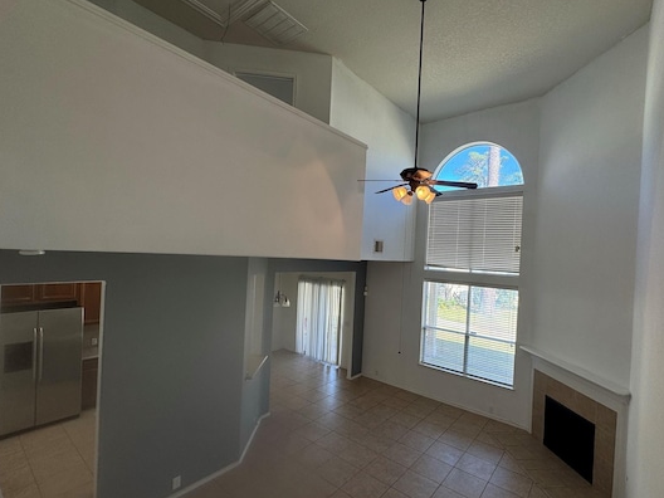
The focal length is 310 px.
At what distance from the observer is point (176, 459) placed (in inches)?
140

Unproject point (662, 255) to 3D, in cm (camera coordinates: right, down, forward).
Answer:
(212, 5, 177)

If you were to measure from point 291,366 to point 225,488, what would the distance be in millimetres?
4066

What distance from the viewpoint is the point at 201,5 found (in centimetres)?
372

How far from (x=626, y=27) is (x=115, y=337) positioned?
6456mm

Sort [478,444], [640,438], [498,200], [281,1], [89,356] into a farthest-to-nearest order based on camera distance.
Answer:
[498,200], [478,444], [281,1], [89,356], [640,438]

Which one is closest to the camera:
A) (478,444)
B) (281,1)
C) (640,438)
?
(640,438)

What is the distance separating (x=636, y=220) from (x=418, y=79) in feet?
11.5

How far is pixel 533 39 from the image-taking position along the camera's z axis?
3.66m

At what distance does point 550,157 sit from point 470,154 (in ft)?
4.84

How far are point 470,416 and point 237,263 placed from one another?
476 centimetres

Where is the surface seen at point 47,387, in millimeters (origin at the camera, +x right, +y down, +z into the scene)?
(-2451, 1220, 2866)

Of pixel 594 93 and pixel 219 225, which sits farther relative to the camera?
pixel 594 93

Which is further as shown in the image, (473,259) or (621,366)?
(473,259)

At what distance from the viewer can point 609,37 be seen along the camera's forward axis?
347cm

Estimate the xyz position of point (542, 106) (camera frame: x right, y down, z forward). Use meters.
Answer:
(3.47, -2.32, 4.78)

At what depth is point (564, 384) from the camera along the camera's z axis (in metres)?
3.92

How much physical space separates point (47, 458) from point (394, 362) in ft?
17.3

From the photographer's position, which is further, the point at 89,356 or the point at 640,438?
the point at 89,356

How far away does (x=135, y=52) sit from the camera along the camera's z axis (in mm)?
2021

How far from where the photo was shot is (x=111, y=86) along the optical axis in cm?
193

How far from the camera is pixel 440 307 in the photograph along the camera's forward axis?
592 centimetres

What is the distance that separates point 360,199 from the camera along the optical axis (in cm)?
370
